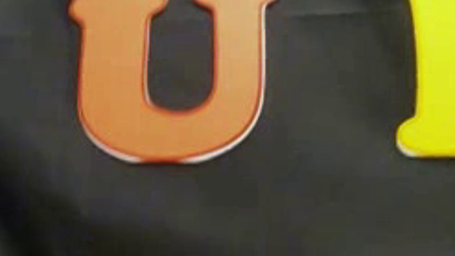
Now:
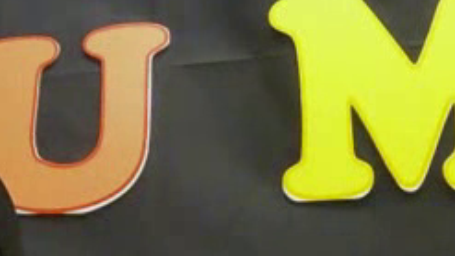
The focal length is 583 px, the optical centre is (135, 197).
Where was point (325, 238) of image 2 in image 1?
[436, 194]
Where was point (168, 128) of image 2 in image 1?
[283, 78]
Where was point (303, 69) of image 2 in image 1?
[417, 25]
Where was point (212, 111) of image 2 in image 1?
[327, 63]
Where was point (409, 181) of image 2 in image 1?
out of view
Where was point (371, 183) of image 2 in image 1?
out of view
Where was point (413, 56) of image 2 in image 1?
out of view
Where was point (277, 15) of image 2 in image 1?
out of view
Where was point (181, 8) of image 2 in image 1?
out of view
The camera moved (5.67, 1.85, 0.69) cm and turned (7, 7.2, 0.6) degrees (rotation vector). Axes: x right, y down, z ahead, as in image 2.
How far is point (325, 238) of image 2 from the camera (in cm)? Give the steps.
Same point in image 1: (436, 194)
Lens distortion: too large to triangulate
Estimated depth ~ 67.9 cm
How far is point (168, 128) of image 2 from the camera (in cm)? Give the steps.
Same point in image 1: (283, 78)
Lens distortion: too large to triangulate
Estimated depth ~ 76.7 cm
